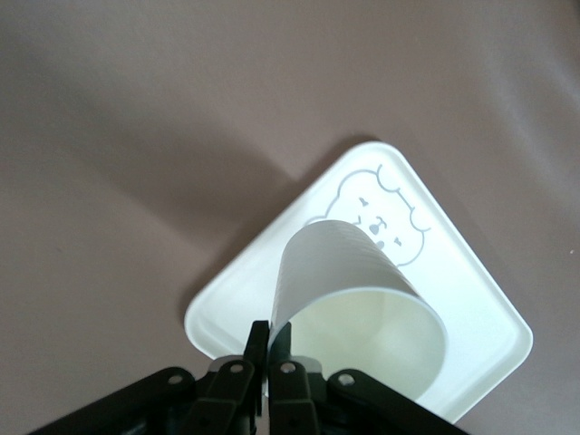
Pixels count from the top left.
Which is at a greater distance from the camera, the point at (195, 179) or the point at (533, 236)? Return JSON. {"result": "point at (533, 236)"}
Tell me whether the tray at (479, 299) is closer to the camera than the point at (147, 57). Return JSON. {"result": false}
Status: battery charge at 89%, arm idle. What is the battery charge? 89%
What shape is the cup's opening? The cup's opening is round.
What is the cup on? A white tray
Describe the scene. A black gripper is at the rim of a white cup, which is over a white tray with rounded corners. The tray has a simple line drawing of an animal face on it. It rests on a plain brownish-grey surface, with a soft shadow to the left.
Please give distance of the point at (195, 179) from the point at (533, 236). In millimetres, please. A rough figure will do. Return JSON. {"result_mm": 318}
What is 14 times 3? 14 times 3 is 42.
